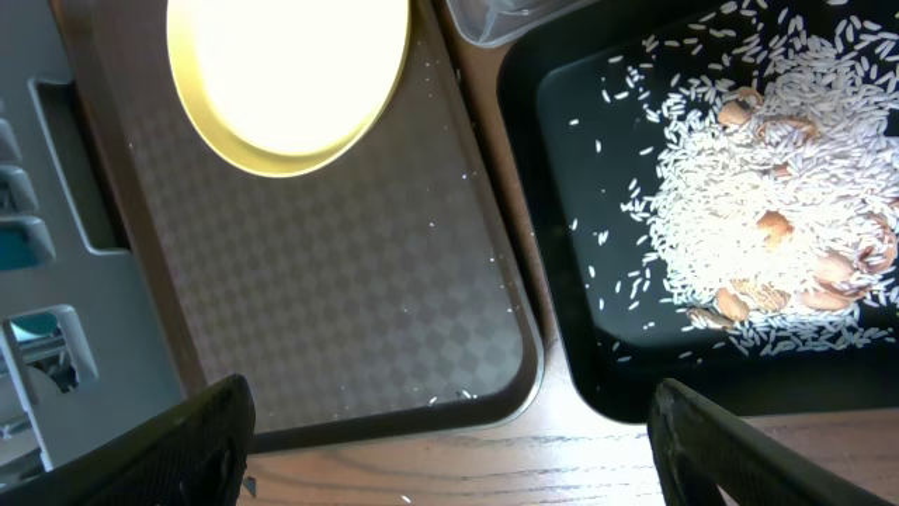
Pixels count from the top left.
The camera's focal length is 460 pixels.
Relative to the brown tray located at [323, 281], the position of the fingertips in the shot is lower.
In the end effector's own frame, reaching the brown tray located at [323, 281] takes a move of 8.5 centimetres left, 7.8 centimetres down and 20.4 centimetres forward.
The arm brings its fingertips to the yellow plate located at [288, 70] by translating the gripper 10.5 centimetres left, 5.5 centimetres up and 24.8 centimetres forward.
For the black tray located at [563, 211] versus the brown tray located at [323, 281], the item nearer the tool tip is the black tray.
